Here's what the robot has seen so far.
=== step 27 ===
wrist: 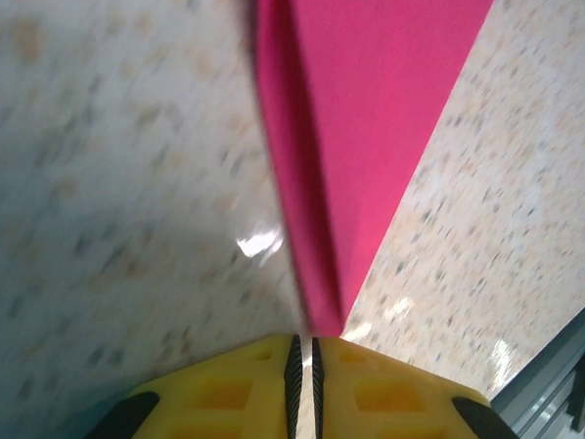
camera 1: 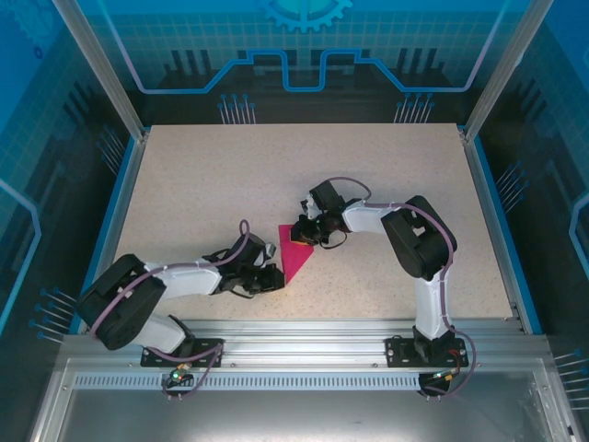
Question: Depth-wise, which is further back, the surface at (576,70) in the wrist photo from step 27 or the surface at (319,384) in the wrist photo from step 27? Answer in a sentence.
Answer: The surface at (576,70) in the wrist photo from step 27 is more distant.

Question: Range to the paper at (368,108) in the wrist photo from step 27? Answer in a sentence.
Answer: I'd say 8.8 centimetres.

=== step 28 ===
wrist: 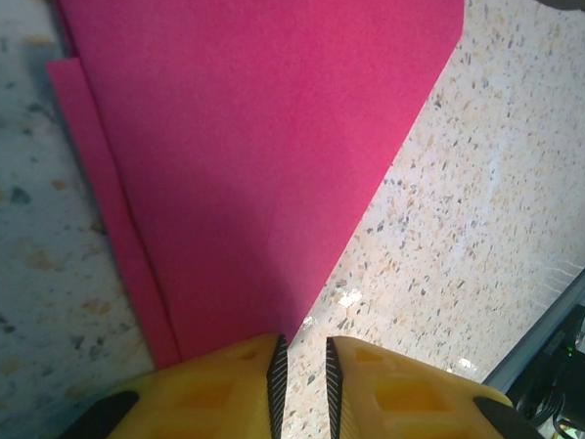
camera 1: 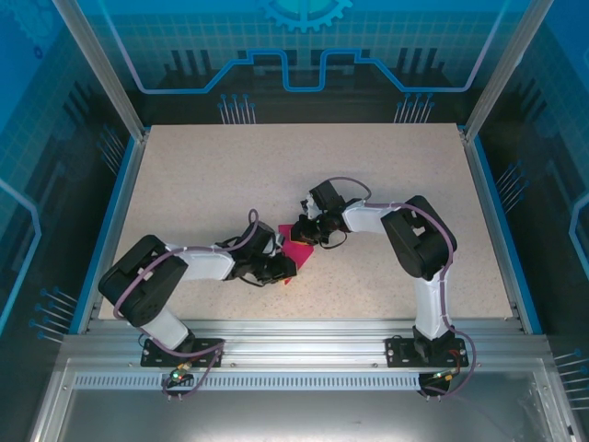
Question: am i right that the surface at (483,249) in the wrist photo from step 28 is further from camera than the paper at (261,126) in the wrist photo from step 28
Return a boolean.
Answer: True

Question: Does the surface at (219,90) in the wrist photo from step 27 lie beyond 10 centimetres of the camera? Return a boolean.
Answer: False

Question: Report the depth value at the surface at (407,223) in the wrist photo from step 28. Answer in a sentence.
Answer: It's 11.8 centimetres away.

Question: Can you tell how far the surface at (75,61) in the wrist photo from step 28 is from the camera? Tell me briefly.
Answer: 4.9 centimetres from the camera.

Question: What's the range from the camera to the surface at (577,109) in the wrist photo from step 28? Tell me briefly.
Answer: Depth: 20.3 centimetres.

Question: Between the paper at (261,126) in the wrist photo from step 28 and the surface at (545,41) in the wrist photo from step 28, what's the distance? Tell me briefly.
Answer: About 14.0 centimetres.

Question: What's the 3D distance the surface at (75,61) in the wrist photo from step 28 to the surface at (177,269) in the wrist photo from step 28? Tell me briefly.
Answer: 3.6 centimetres or so.

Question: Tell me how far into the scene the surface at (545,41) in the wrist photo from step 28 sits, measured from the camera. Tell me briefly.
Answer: Roughly 14.6 centimetres.

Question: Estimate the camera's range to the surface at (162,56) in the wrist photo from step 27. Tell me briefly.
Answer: Maybe 6.0 centimetres.

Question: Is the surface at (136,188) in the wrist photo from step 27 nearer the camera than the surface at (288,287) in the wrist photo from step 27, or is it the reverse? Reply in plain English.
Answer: Closer: the surface at (136,188) in the wrist photo from step 27

